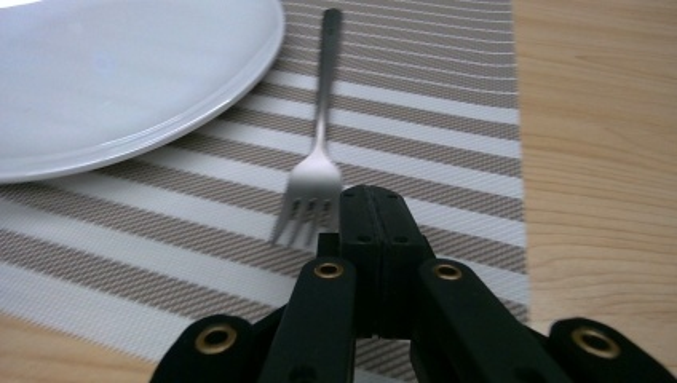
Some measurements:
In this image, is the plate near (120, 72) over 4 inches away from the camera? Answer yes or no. Yes
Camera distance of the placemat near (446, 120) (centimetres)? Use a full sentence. The estimated depth of the placemat near (446, 120) from the camera is 17.2 centimetres.
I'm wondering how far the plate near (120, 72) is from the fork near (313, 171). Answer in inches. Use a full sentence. The fork near (313, 171) and the plate near (120, 72) are 5.0 inches apart.
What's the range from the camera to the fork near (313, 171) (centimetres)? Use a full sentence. The z-distance from the camera to the fork near (313, 171) is 15.0 centimetres.
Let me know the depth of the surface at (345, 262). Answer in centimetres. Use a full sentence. From the lens, the surface at (345, 262) is about 7.3 centimetres away.
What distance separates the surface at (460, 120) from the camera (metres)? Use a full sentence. From the lens, the surface at (460, 120) is about 0.172 metres away.
